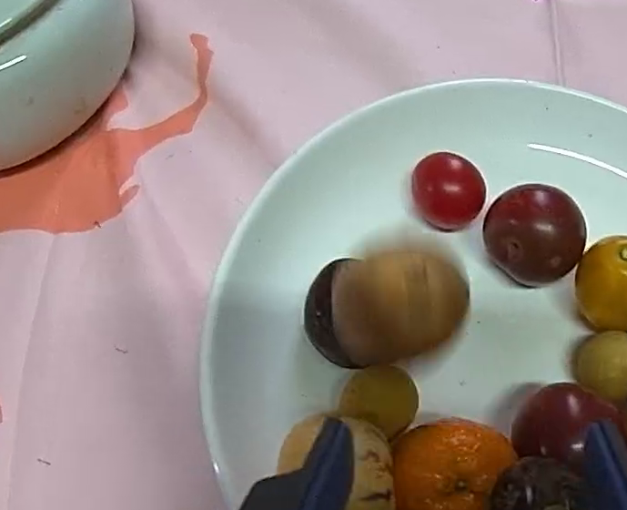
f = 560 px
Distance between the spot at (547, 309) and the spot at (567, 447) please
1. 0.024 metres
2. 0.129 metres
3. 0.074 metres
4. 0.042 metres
3. 0.074 metres

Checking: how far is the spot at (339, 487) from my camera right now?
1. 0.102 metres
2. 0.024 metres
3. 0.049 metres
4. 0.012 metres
1. 0.102 metres

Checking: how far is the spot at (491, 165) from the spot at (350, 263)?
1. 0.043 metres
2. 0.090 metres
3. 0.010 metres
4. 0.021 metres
2. 0.090 metres

